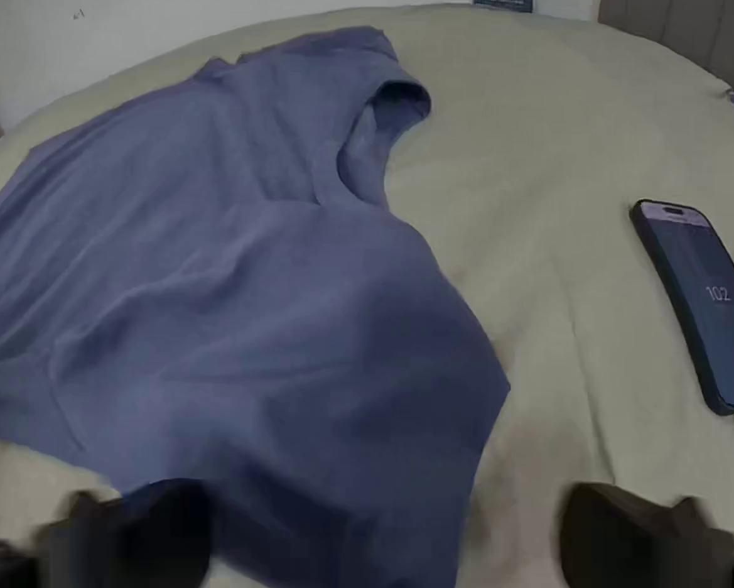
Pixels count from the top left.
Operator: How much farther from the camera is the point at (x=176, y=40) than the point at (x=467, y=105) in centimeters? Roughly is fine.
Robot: 52 cm
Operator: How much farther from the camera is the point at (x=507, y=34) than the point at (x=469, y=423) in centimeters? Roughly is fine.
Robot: 33 cm
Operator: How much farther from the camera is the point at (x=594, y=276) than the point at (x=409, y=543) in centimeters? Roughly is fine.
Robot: 7 cm
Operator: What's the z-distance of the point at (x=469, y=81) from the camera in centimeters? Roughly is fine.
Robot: 31 cm
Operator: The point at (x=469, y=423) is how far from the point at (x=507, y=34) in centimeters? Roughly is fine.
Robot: 61 cm
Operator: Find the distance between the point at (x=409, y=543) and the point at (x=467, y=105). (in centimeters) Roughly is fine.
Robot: 31 cm
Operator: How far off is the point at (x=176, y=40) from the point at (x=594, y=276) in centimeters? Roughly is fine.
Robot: 120 cm
